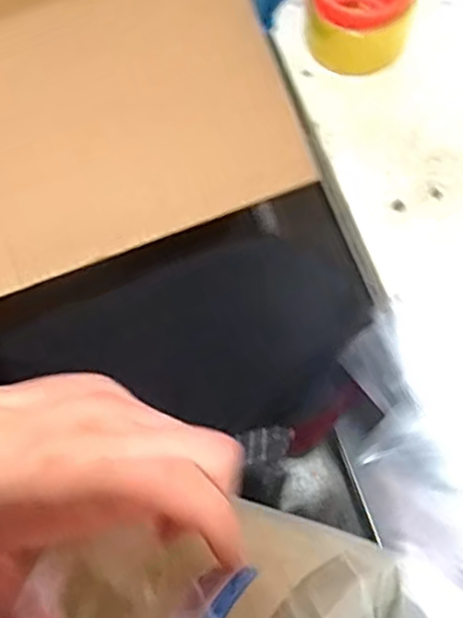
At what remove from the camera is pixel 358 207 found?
0.50 m

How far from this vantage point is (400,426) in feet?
0.94

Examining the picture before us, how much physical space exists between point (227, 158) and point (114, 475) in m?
0.35

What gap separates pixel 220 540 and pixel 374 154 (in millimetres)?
379

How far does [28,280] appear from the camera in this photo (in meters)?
0.50

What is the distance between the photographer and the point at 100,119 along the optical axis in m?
0.52

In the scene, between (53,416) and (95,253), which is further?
(95,253)

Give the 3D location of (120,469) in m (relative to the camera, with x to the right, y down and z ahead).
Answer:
(-0.039, 0.057, 0.222)

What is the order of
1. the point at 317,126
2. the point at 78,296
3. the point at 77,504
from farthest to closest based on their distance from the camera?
the point at 317,126 → the point at 78,296 → the point at 77,504

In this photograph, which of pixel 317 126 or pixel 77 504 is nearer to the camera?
pixel 77 504

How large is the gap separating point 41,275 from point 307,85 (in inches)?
10.58

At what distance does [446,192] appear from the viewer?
50.1 centimetres

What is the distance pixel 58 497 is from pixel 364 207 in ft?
1.15

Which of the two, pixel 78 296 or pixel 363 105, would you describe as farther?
pixel 363 105

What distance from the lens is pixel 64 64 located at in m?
0.52

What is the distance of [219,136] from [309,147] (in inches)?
2.87

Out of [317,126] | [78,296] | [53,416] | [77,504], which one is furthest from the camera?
[317,126]

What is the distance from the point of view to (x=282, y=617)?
20.3 centimetres

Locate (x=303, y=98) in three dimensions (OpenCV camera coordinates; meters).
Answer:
(0.060, -0.174, 0.539)

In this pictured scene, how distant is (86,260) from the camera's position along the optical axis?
1.660ft

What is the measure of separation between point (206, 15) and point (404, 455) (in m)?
0.39

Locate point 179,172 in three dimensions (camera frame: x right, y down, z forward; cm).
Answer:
(-4.1, -10.8, 51.9)

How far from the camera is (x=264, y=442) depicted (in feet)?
1.61
